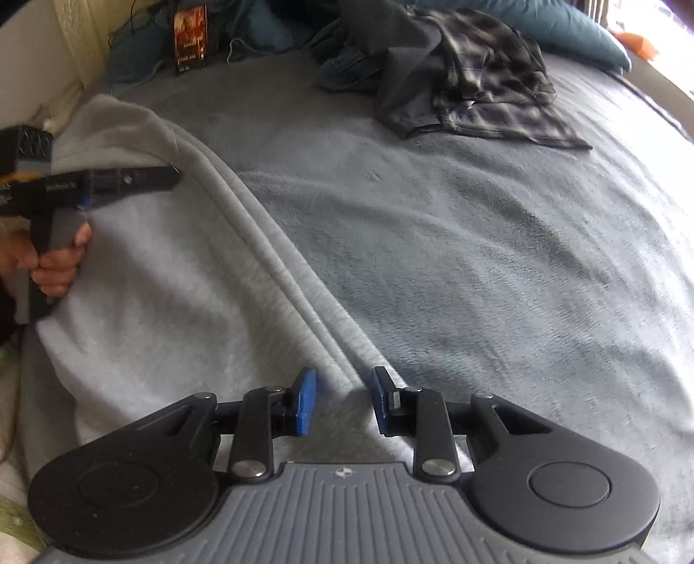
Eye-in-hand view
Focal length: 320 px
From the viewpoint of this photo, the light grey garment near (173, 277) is 19.4 centimeters away.
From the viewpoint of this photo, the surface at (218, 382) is 15.8 centimeters away.
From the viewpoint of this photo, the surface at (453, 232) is 24.6 centimeters away.
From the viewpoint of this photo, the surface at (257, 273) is 18.1 centimeters away.
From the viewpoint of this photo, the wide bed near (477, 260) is 23.2 centimeters away.
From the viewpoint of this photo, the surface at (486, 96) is 35.9 centimeters away.
